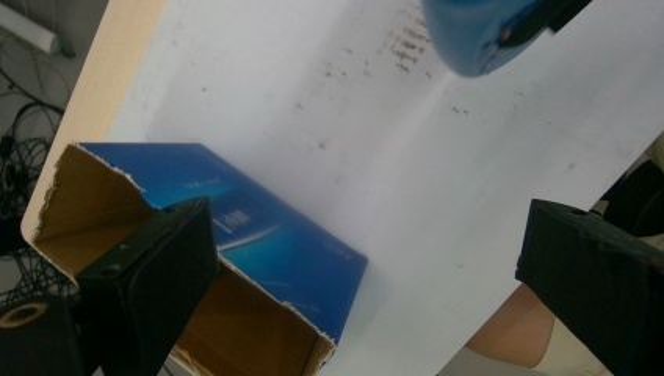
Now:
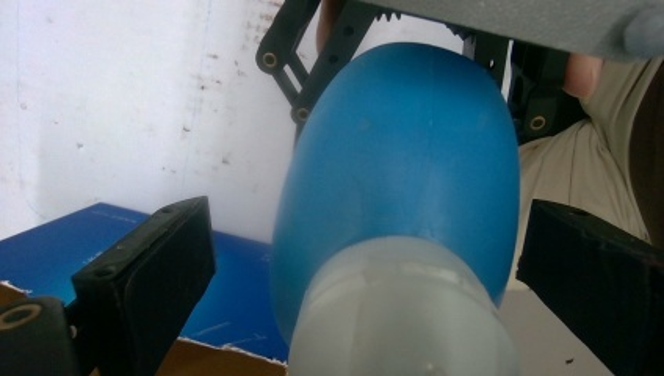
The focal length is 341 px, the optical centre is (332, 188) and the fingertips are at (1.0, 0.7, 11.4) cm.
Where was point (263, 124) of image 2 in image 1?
[369, 124]
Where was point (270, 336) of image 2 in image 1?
[323, 311]
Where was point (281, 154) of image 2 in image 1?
[375, 156]
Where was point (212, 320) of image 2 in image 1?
[277, 276]
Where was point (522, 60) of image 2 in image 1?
out of view
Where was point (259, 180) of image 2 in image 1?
[345, 173]
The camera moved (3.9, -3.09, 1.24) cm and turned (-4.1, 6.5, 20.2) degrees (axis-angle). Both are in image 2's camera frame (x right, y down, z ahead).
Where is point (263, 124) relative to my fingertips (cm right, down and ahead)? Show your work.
Match in image 1: (369, 124)
Lens distortion: small
With the camera's turn undone = (369, 124) rotated by (4.1, -6.5, -20.2) degrees = (302, 97)
Parallax in x = 302 - 263 = 39 px
Pixels from centre = 302 - 332 = -30 px
Depth = (focal length × move right - pixels from centre × move ahead) / parallax = (341 × 3.9 - (-30) × 1.24) / 39 = (1329.9 - (-37.2)) / 39 = 1367.1 / 39 = 35.1 cm
Right of the camera = (x - centre x) × depth / focal length = (263 - 332) × 35.1 / 341 = -7.1 cm
Down from the camera = (y - centre y) × depth / focal length = (124 - 188) × 35.1 / 341 = -6.6 cm
From the fingertips = (right, down, depth) - fingertips = (-7.1, -6.6, 35.1) - (1.0, 0.7, 11.4) = (-8.1, -7.3, 23.7) cm
Would closing now pinch that exact spot? no
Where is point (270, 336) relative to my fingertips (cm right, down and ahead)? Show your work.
Match in image 1: (323, 311)
Lens distortion: small
With the camera's turn undone = (323, 311) rotated by (4.1, -6.5, -20.2) degrees = (324, 287)
Parallax in x = 324 - 270 = 54 px
Pixels from centre = 324 - 332 = -8 px
Depth = (focal length × move right - pixels from centre × move ahead) / parallax = (341 × 3.9 - (-8) × 1.24) / 54 = (1329.9 - (-9.92)) / 54 = 1339.82 / 54 = 24.8 cm
Right of the camera = (x - centre x) × depth / focal length = (270 - 332) × 24.8 / 341 = -4.5 cm
Down from the camera = (y - centre y) × depth / focal length = (336 - 188) × 24.8 / 341 = 10.8 cm
From the fingertips = (right, down, depth) - fingertips = (-4.5, 10.8, 24.8) - (1.0, 0.7, 11.4) = (-5.5, 10.1, 13.4) cm
Would closing now pinch that exact spot? no
